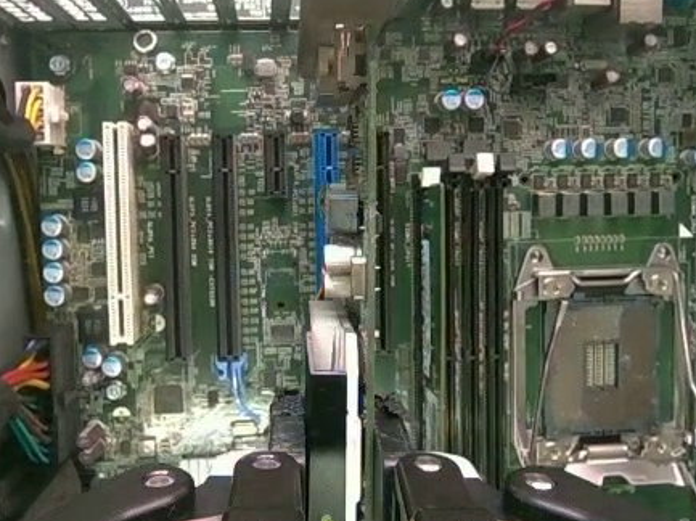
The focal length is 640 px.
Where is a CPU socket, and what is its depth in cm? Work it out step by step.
Pixel: (601, 364)
Endpoints: (602, 267), (607, 476)
Apparent span = √((607 - 602)² + (476 - 267)²) = 209 px
True span ≈ 8.7 cm
Distance = focal length × true span / apparent span = 640 × 8.7 / 209 = 26.6 cm
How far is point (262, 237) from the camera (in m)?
0.259
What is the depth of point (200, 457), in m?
0.260
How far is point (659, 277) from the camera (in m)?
0.263
